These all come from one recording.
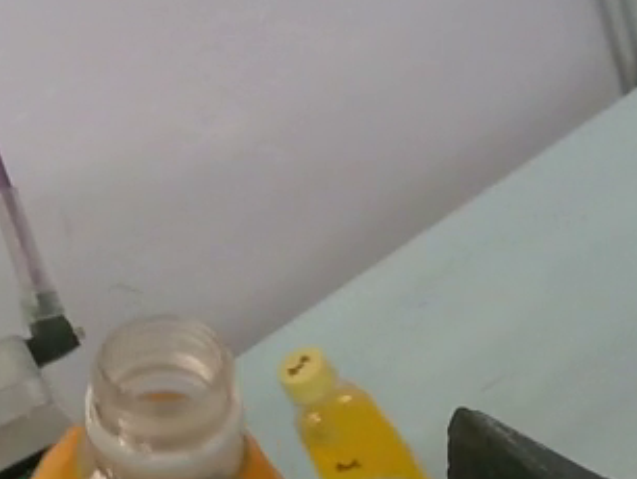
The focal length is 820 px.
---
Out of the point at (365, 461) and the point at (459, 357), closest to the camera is the point at (365, 461).
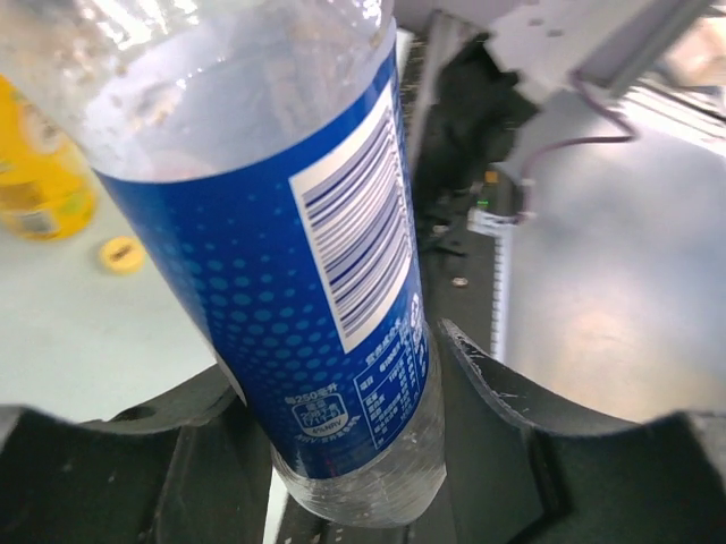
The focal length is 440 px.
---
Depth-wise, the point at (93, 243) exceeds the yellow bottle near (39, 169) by 7.3 cm.
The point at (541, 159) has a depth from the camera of 55.8 cm.
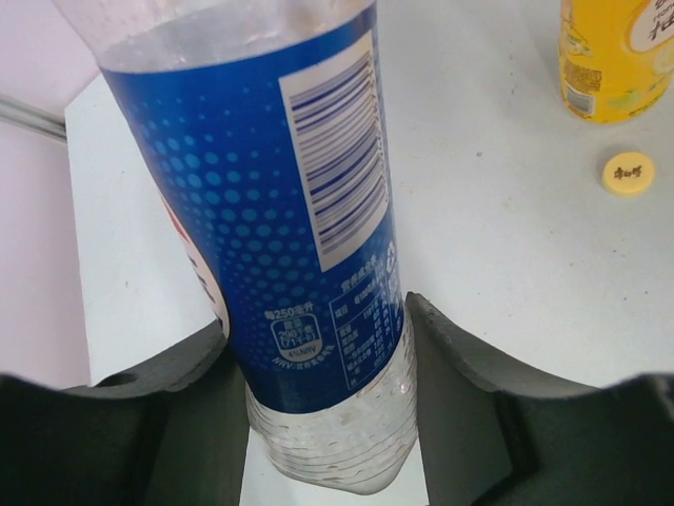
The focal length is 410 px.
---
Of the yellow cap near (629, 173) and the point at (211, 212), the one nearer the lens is the point at (211, 212).
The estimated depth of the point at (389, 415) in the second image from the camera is 9.8 cm.
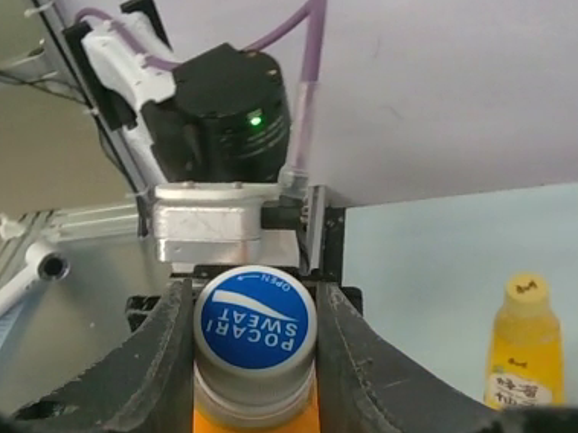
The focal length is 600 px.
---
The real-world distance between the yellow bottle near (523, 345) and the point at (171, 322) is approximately 41.5 cm.
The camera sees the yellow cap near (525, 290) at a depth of 44.2 cm.
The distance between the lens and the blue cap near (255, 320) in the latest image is 12.5 cm.
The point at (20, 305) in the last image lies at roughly 90.7 cm from the camera.
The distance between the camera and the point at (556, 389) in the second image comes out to 41.6 cm.
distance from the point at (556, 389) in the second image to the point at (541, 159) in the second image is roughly 29.4 cm
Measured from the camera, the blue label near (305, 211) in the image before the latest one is 7.3 cm away.
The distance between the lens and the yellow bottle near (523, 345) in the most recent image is 46.3 cm.
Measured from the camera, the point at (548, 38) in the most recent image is 75.1 cm away.
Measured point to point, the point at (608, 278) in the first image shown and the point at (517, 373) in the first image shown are 12.2 cm apart.
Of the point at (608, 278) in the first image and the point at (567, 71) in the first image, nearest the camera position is the point at (608, 278) in the first image.
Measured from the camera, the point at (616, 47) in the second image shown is 63.3 cm away.
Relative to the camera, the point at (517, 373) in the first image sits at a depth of 68.7 cm.
